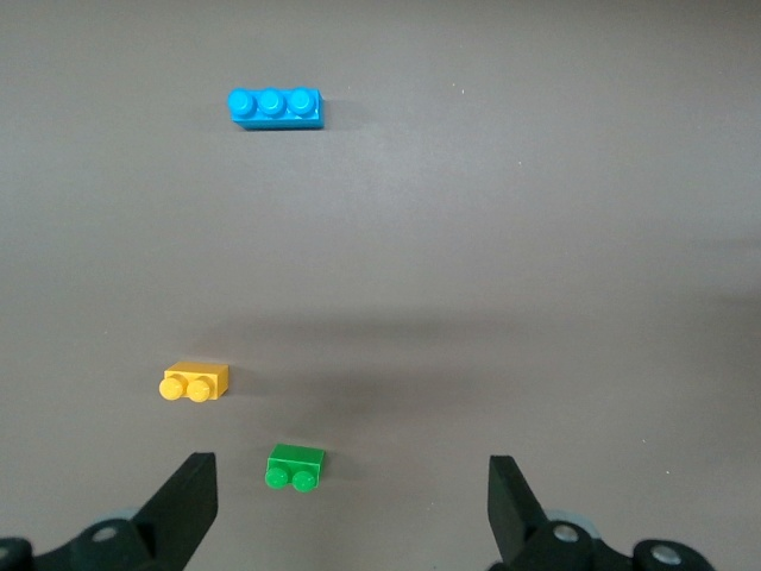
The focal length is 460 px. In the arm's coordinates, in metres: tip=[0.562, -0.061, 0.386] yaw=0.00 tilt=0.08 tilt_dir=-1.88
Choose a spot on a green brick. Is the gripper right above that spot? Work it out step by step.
Green brick: at (291, 464)
Spot straight below the gripper: (383, 287)
Error right in the image ≈ -0.112 m
Error up in the image ≈ -0.203 m
Image right, in the arm's axes = (cos(yaw), sin(yaw)) = (cos(0.00), sin(0.00)) = (1.000, 0.000)
Image up, in the arm's axes = (-sin(yaw), cos(yaw)) = (0.000, 1.000)
Move = error right × image right + error up × image up = -0.112 × (1.000, 0.000) + (-0.203) × (0.000, 1.000) = (-0.112, -0.203) m
New position = tip + move = (0.562, -0.061) + (-0.112, -0.203) = (0.450, -0.264) m
Distance to move = √((-0.112)² + (-0.203)²) = 0.232 m
Lined up (within 0.02 m)? 0.232 ≥ 0.02, so no
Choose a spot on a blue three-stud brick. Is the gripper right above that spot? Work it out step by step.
Blue three-stud brick: at (270, 107)
Spot straight below the gripper: (383, 287)
Error right in the image ≈ -0.113 m
Error up in the image ≈ 0.200 m
Image right, in the arm's axes = (cos(yaw), sin(yaw)) = (cos(0.00), sin(0.00)) = (1.000, 0.000)
Image up, in the arm's axes = (-sin(yaw), cos(yaw)) = (0.000, 1.000)
Move = error right × image right + error up × image up = -0.113 × (1.000, 0.000) + 0.200 × (0.000, 1.000) = (-0.113, 0.200) m
New position = tip + move = (0.562, -0.061) + (-0.113, 0.200) = (0.449, 0.139) m
Distance to move = √((-0.113)² + 0.200²) = 0.230 m
Lined up (within 0.02 m)? 0.230 ≥ 0.02, so no
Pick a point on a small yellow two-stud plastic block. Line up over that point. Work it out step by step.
Small yellow two-stud plastic block: at (199, 381)
Spot straight below the gripper: (383, 287)
Error right in the image ≈ -0.212 m
Error up in the image ≈ -0.096 m
Image right, in the arm's axes = (cos(yaw), sin(yaw)) = (cos(0.00), sin(0.00)) = (1.000, 0.000)
Image up, in the arm's axes = (-sin(yaw), cos(yaw)) = (0.000, 1.000)
Move = error right × image right + error up × image up = -0.212 × (1.000, 0.000) + (-0.096) × (0.000, 1.000) = (-0.212, -0.096) m
New position = tip + move = (0.562, -0.061) + (-0.212, -0.096) = (0.350, -0.157) m
Distance to move = √((-0.212)² + (-0.096)²) = 0.233 m
Already lined up (within 0.02 m)? 0.233 ≥ 0.02, so no
